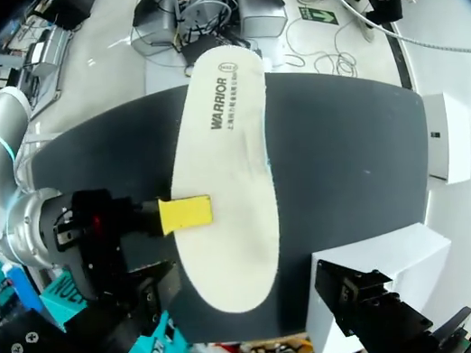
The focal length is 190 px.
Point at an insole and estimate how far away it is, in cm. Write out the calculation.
Location: (227, 183)
Edges: (171, 184), (272, 175)
Apparent size = sqrt((272 - 171)^2 + (184 - 175)^2) = 101 px
True size ≈ 7.9 cm
Depth = focal length * true size / apparent size = 190 * 7.9 / 101 = 14.9 cm
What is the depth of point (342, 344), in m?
0.327
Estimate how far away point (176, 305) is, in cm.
41.5
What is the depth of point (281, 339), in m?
1.424
